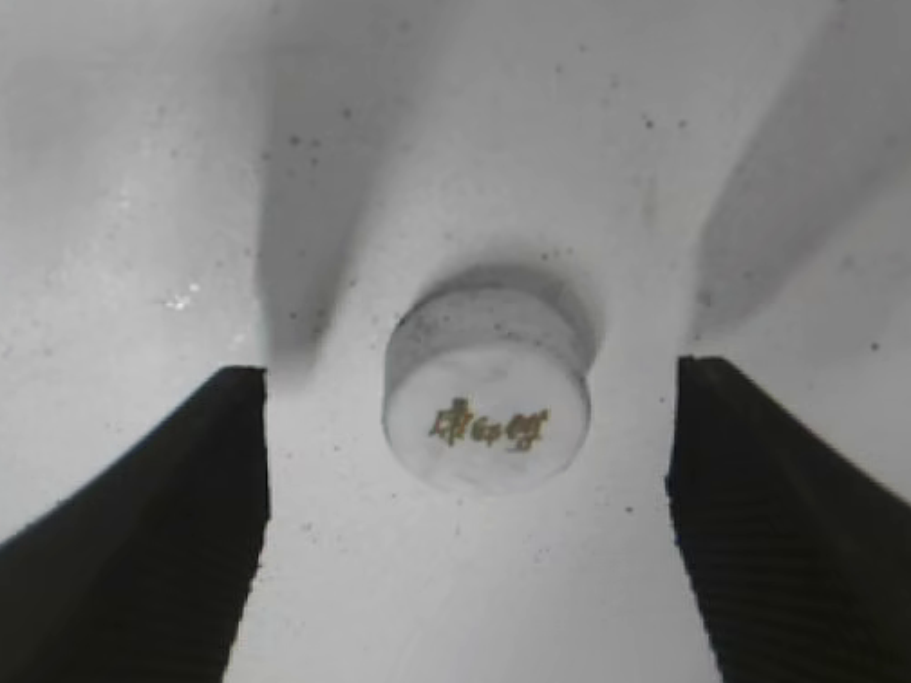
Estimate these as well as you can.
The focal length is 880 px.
alignment move for the cap at (487,392)? Give it in meters.

Right 0.002 m, up 0.007 m

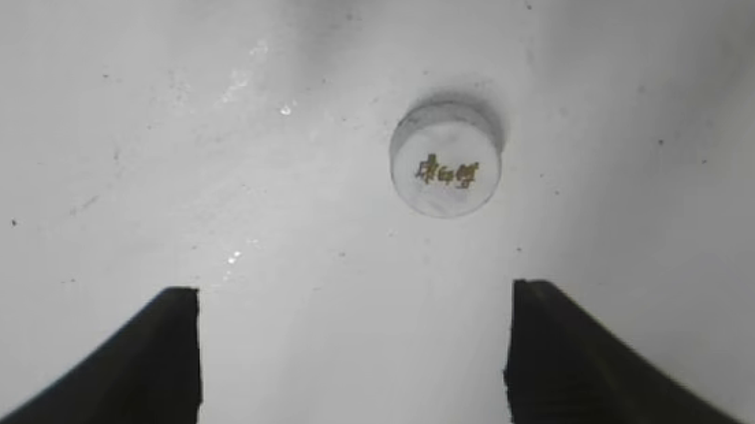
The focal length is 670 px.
alignment move for the cap? Give it in meters.

Right 0.024 m, up 0.011 m

